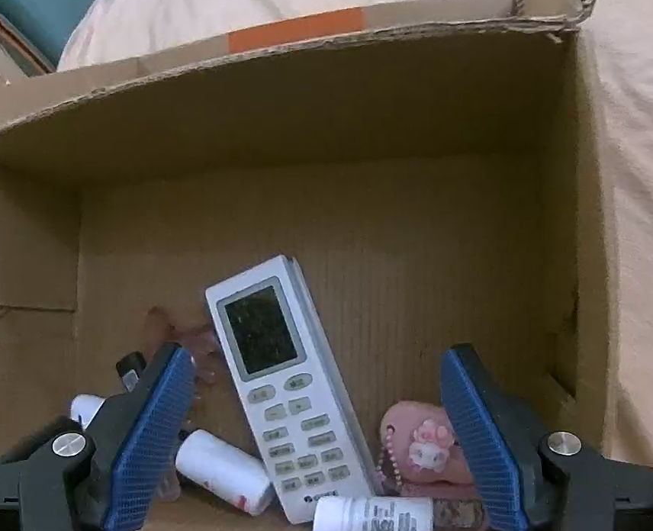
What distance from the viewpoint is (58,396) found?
251 mm

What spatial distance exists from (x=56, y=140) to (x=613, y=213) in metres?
0.211

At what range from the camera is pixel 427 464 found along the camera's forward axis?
7.00 inches

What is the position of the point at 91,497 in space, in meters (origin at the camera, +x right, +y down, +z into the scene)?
(-0.040, 0.040, 0.066)

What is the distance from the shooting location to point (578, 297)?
0.416 ft

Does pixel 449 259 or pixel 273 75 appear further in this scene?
pixel 449 259

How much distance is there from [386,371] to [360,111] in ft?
0.366

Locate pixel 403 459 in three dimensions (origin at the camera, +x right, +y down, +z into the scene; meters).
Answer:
(0.032, 0.082, 0.184)

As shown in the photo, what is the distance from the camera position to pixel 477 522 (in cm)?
17.2

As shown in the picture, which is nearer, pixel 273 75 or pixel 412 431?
pixel 273 75

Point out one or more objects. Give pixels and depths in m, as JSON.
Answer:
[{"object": "open cardboard box", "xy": [590, 253], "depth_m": 0.104}, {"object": "white remote", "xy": [284, 375], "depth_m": 0.199}, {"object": "pink charm", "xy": [423, 439], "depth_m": 0.180}]

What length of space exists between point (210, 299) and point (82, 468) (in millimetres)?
146

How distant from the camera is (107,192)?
26.7 cm

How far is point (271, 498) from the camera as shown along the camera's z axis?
0.200 meters

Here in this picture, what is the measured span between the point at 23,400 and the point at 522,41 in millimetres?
293

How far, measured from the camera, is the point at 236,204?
236 millimetres

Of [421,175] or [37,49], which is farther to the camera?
[37,49]

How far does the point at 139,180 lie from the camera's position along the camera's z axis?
9.93 inches
